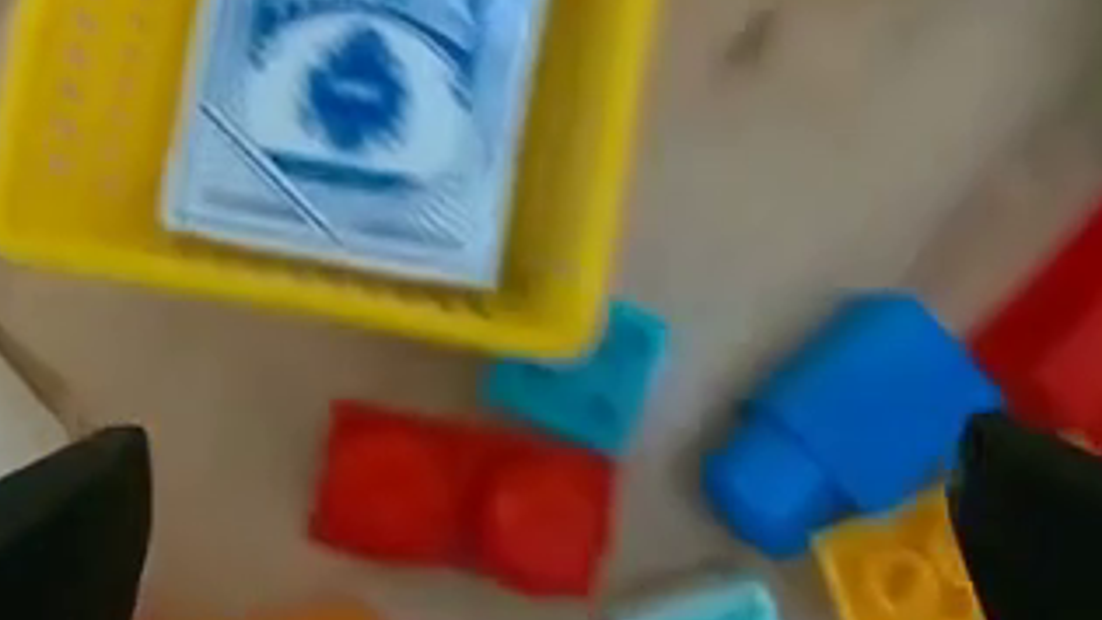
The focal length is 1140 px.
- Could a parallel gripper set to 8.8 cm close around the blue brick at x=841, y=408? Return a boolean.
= True
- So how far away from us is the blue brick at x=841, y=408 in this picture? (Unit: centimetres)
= 23.3
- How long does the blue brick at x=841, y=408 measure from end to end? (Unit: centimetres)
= 6.2
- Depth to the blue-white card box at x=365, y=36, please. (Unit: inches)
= 8.8
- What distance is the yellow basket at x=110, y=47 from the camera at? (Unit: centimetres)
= 22.5
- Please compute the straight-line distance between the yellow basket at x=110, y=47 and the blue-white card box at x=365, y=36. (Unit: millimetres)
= 51
